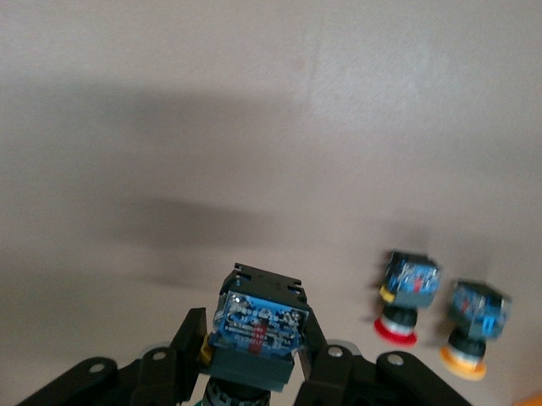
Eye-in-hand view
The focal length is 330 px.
**For the spot at column 206, row 343 and the spot at column 85, row 63, whose distance to the camera is larger? Use a full sentence.**
Given the spot at column 206, row 343 and the spot at column 85, row 63, the farther one from the lens is the spot at column 85, row 63.

**Camera distance of the button at pixel column 258, row 326, in inches? Use a full sentence.**
In camera coordinates, the button at pixel column 258, row 326 has a depth of 4.9 in.

**Tell me the distance from the viewpoint to the spot at column 398, row 224. Measure in inches. Use a full sentence.**
From where the picture was taken, the spot at column 398, row 224 is about 10.9 in away.

**Ranking the spot at column 14, row 384 and the spot at column 333, row 140 by distance from the camera, which comes out farther? Use a full sentence.**
Of the spot at column 14, row 384 and the spot at column 333, row 140, the more distant from the viewpoint is the spot at column 14, row 384.

**What's the z-distance of the spot at column 423, row 281 from the camera, in inches? Use a full sentence.**
From where the picture was taken, the spot at column 423, row 281 is about 10.5 in away.

**Report the depth value at the spot at column 526, row 340. Measure in inches. Use a full sentence.**
The spot at column 526, row 340 has a depth from the camera of 12.5 in.

